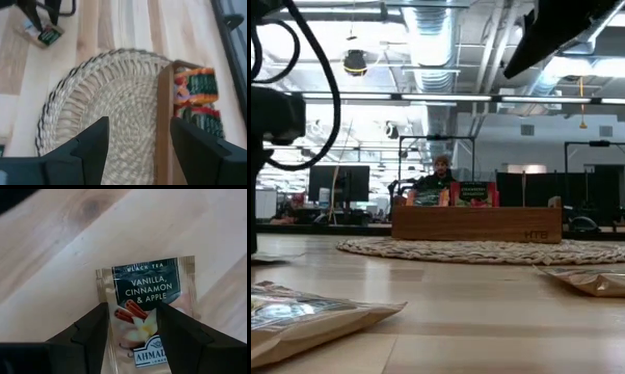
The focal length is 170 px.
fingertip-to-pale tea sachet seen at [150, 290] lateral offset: Right 1.1 cm
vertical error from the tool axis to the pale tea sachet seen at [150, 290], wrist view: Up 1.2 cm
